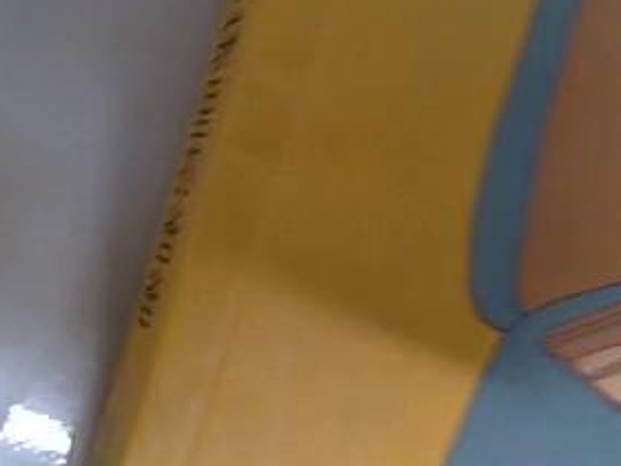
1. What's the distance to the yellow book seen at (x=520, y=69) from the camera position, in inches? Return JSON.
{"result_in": 4.0}
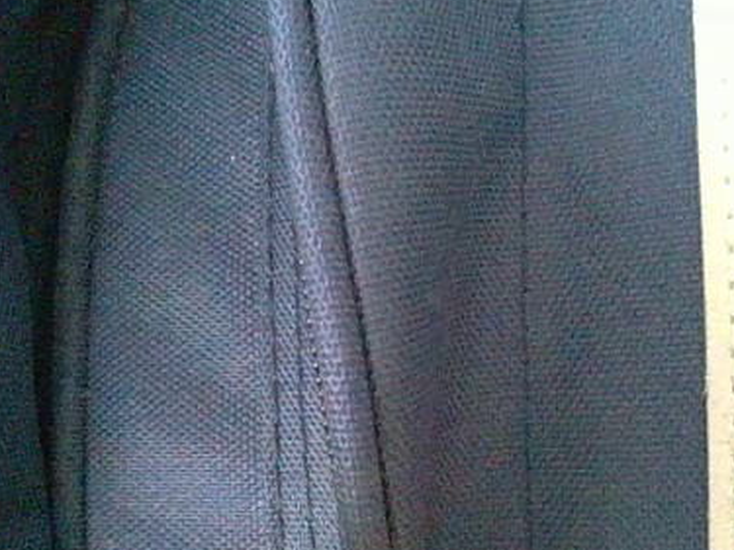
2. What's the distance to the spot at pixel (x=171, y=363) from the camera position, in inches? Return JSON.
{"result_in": 4.2}
